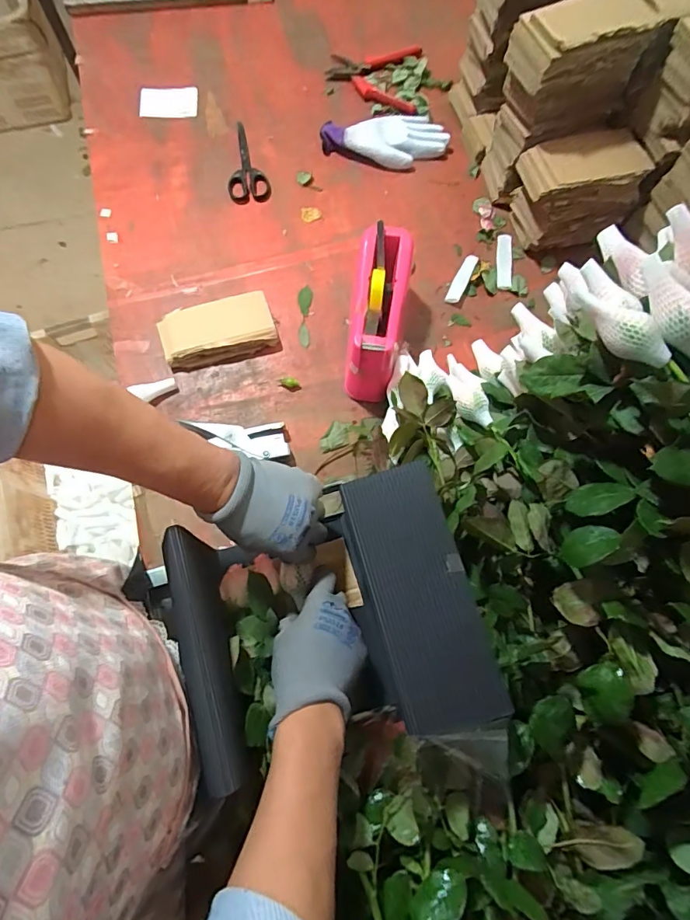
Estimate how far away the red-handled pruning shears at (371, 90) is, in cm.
81.6
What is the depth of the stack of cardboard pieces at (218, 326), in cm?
64.6
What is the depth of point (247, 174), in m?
0.749
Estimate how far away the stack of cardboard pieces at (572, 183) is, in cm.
67.2
